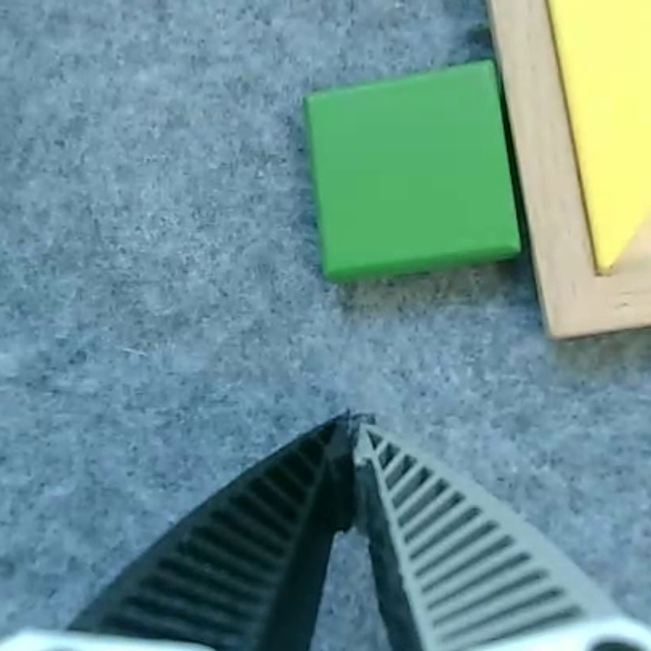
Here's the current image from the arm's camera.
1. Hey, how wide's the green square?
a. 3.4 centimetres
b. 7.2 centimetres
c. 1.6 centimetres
a
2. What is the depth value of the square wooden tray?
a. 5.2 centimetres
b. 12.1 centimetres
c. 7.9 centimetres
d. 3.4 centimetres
b
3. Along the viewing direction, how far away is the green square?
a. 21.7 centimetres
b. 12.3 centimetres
b
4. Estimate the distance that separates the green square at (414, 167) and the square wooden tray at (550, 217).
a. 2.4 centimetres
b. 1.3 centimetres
a
